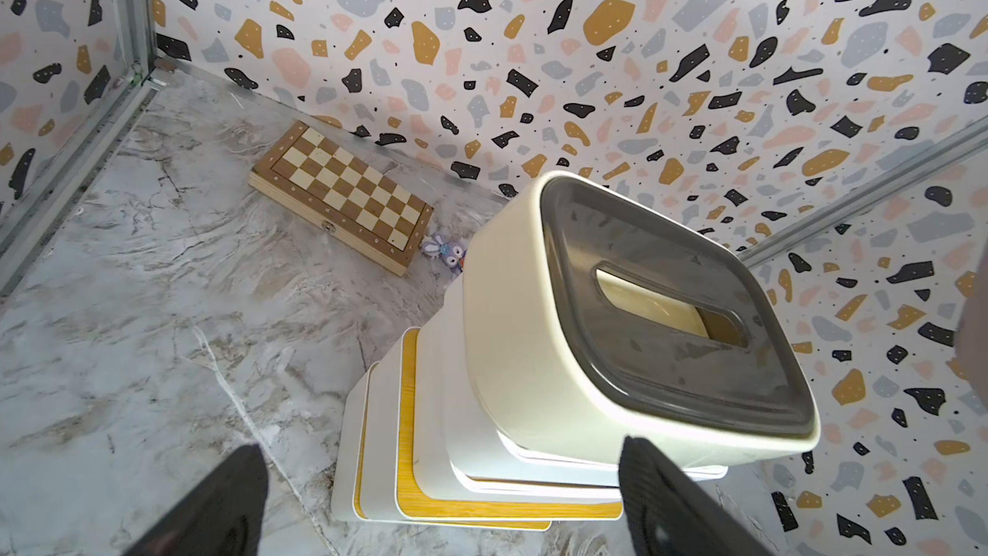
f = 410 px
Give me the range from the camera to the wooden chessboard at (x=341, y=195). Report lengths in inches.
22.6
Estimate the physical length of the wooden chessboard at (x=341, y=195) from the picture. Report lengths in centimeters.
23.5
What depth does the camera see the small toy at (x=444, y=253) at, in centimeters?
62.1
